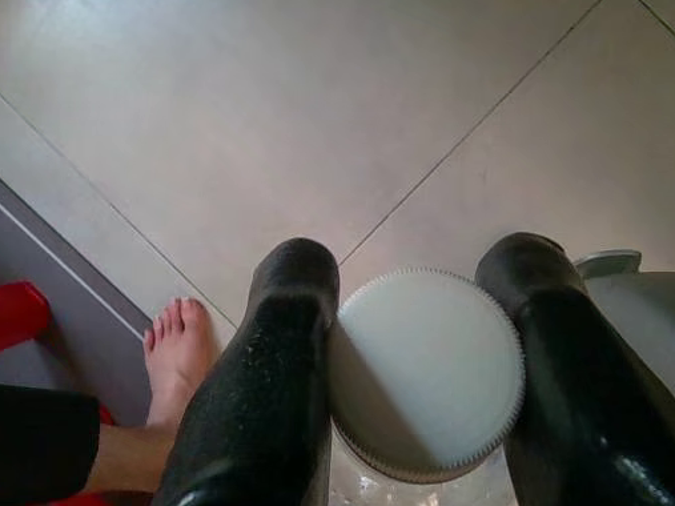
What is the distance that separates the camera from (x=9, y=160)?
0.730 meters

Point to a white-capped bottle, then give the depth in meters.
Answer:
(426, 369), 0.071 meters

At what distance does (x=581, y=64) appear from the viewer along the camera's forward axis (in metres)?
0.547

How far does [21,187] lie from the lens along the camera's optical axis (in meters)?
0.733

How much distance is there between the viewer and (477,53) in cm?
56.7

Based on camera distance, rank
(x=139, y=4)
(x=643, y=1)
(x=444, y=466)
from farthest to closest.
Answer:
(x=139, y=4), (x=643, y=1), (x=444, y=466)

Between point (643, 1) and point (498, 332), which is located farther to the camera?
point (643, 1)

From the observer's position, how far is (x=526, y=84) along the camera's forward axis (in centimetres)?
56.2

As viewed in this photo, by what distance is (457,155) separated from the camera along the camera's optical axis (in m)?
0.590

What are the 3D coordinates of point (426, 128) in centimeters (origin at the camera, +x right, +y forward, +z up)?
(10.0, 59.3, 14.0)

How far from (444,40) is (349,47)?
0.105m

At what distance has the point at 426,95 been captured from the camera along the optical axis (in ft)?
1.923

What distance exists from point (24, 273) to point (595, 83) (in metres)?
0.760

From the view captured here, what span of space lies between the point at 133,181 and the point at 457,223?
0.405 m

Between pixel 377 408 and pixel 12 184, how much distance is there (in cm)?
80.4

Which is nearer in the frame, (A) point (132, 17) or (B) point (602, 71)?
(B) point (602, 71)

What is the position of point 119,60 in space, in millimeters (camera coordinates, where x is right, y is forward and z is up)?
(-266, 666, 236)

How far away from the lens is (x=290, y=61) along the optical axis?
0.615m
